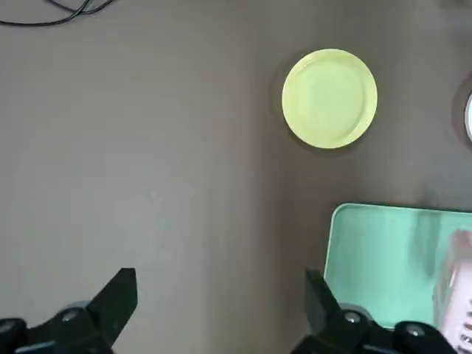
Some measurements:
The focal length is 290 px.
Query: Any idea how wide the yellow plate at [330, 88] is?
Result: 18.6 centimeters
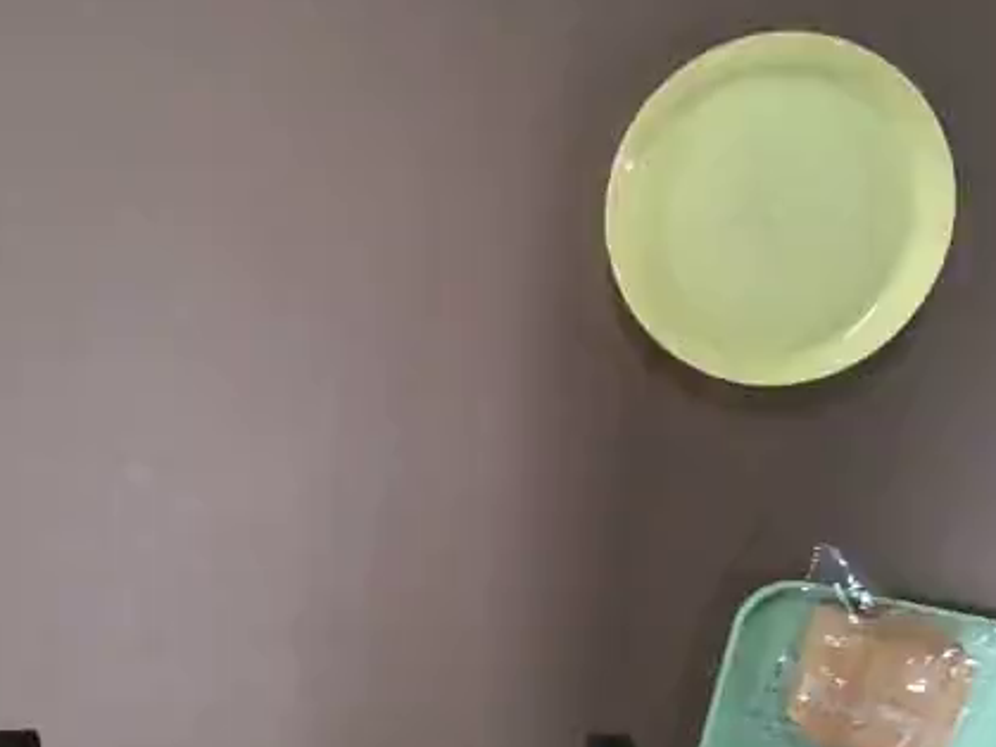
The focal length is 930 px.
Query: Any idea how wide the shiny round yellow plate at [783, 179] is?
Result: 18.7 centimeters
